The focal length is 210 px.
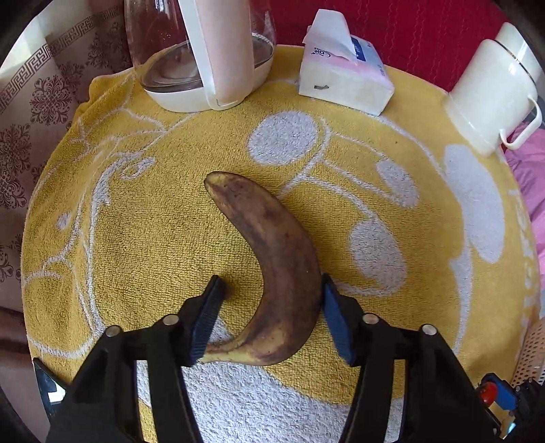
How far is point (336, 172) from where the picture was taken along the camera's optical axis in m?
0.145

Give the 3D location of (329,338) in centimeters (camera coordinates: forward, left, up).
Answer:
(11.1, -3.6, -6.9)

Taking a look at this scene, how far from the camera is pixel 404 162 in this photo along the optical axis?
0.508 ft

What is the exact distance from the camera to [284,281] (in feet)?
0.328

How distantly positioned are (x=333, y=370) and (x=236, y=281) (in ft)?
0.275

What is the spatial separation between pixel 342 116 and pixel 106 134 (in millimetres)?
254

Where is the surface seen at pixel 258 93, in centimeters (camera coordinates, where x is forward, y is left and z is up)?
(18.3, 1.2, 13.3)

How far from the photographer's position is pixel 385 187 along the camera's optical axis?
5.61 inches

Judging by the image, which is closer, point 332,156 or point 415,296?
point 415,296

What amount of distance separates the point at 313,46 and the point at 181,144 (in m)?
0.150

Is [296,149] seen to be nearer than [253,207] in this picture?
No

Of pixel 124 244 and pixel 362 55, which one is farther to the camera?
pixel 362 55

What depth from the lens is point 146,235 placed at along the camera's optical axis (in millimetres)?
125

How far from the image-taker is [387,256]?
0.127 m

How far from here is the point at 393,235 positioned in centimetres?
13.1

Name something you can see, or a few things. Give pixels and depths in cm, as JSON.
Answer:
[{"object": "browned banana", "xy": [272, 272], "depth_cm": 10.3}, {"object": "yellow towel", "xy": [135, 239], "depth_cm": 12.4}]

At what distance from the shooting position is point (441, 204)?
5.65 inches

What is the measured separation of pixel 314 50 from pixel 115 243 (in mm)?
231
